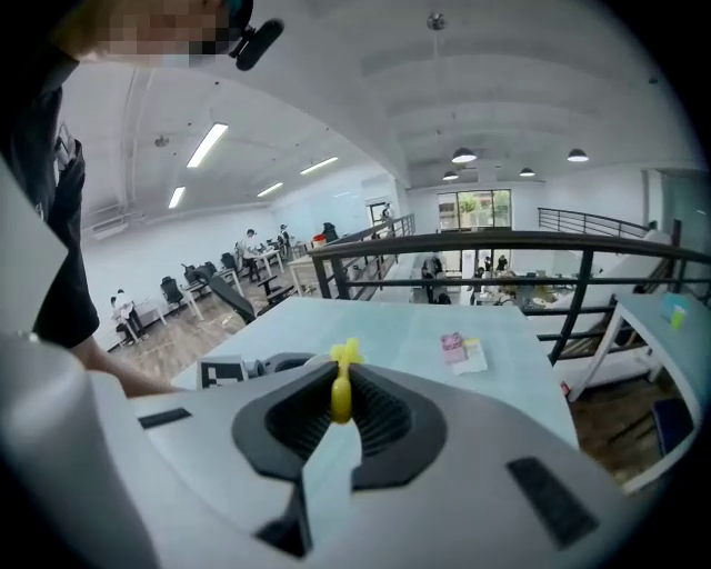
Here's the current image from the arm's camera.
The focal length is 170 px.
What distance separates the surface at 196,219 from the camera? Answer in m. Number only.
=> 3.93
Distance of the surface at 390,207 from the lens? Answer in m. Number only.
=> 4.56
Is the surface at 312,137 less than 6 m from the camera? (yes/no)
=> yes
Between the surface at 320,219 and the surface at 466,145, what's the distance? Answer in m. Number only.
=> 5.17
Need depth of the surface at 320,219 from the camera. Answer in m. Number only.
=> 5.33
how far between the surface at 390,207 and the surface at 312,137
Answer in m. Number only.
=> 2.83
